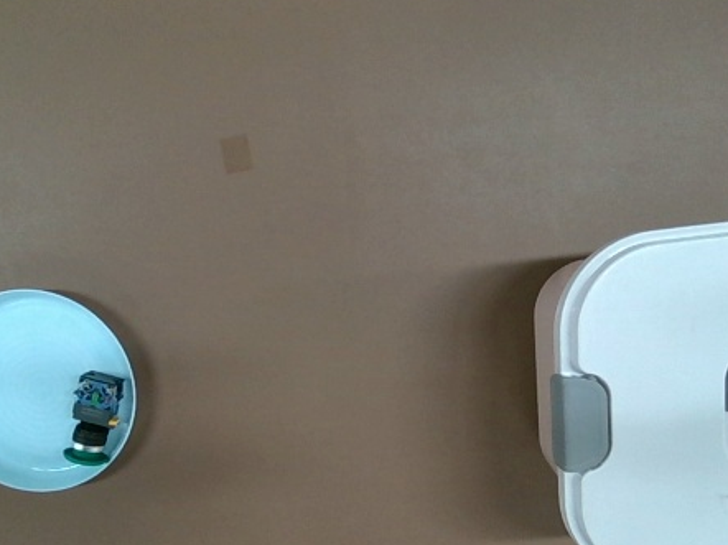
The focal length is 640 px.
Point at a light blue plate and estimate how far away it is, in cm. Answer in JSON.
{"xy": [10, 361], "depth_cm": 57.7}
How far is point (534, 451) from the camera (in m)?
0.576
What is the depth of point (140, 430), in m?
0.588
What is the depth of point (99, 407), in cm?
55.2
